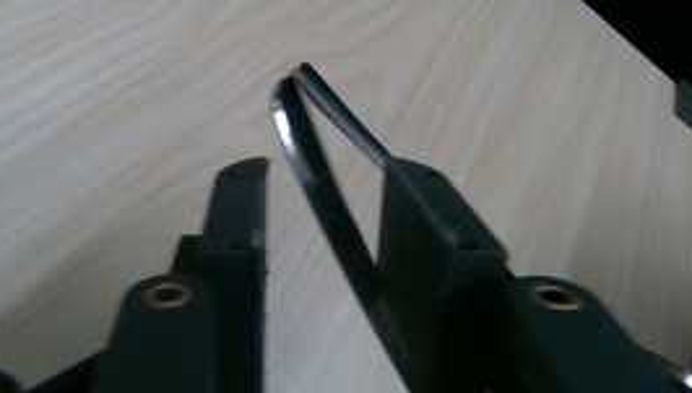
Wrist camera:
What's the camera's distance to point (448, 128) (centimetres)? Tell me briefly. From where the picture was taken, point (448, 128) is about 23.3 centimetres away.
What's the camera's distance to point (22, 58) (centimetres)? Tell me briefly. From where the picture was taken, point (22, 58) is about 14.5 centimetres away.
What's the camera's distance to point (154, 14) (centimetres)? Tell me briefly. From where the picture was taken, point (154, 14) is about 17.9 centimetres away.
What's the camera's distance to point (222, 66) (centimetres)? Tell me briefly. From where the picture was taken, point (222, 66) is about 18.4 centimetres away.
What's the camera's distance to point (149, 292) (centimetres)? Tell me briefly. From where the picture was taken, point (149, 292) is about 6.8 centimetres away.
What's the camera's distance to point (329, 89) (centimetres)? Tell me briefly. From where the picture was taken, point (329, 89) is about 20.5 centimetres away.
